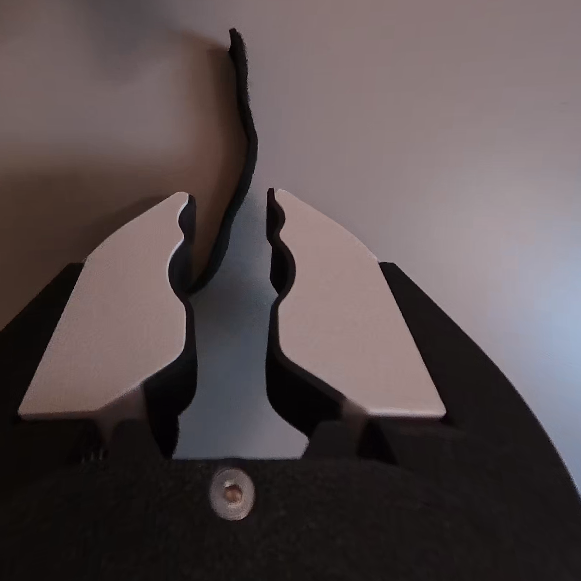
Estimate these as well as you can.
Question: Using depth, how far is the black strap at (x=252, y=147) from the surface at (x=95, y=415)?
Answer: about 119 mm

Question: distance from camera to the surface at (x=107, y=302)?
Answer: about 80 mm

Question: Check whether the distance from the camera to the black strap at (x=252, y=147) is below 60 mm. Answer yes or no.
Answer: no

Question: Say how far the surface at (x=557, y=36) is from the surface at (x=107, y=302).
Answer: about 190 mm

